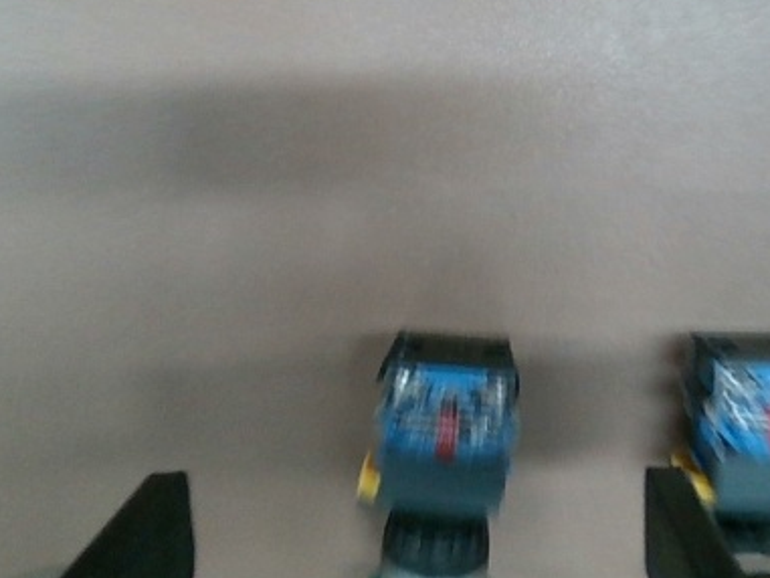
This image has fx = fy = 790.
Q1. What's the planar correction from the current tool axis to the green-capped button at (441,488)? Measure in millimetres. Answer in JSON. Count right and down as positive.
A1. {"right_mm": 4, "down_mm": 13}

Q2. The green-capped button at (441,488) — how far ahead of the fingertips along the approach axis? Measure in millimetres. Answer in JSON.
A2. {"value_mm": 24}

